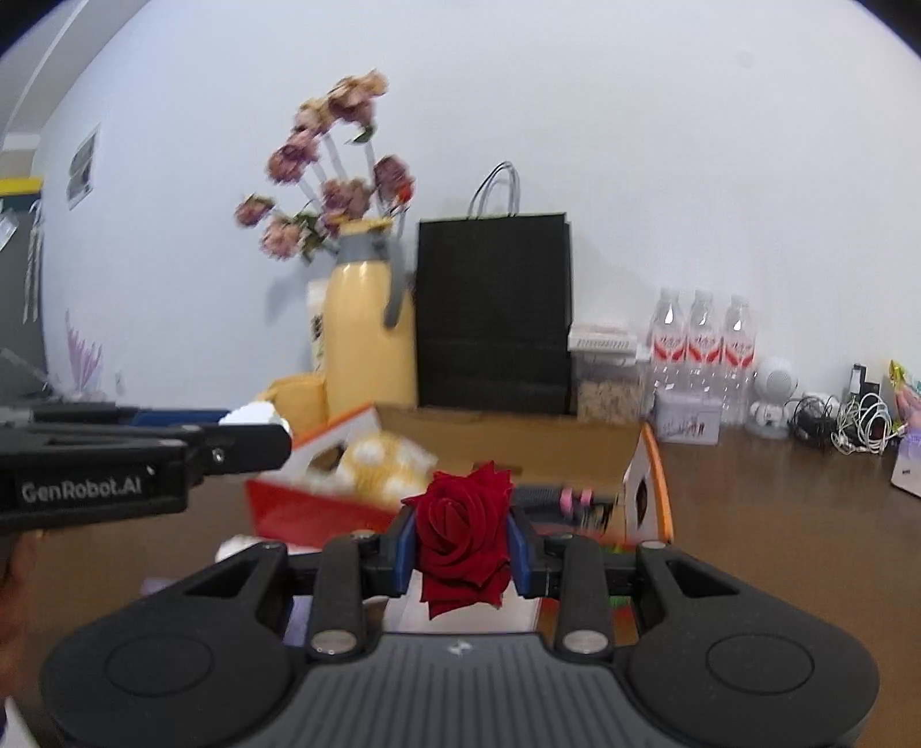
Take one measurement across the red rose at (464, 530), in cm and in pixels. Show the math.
Actual span ≈ 4.3 cm
Endpoints: (455, 475), (477, 602)
Span in pixels = √((477 - 455)² + (602 - 475)²) = 129 px
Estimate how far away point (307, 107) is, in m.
0.525
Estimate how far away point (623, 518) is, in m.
0.383
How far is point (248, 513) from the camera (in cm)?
39.6
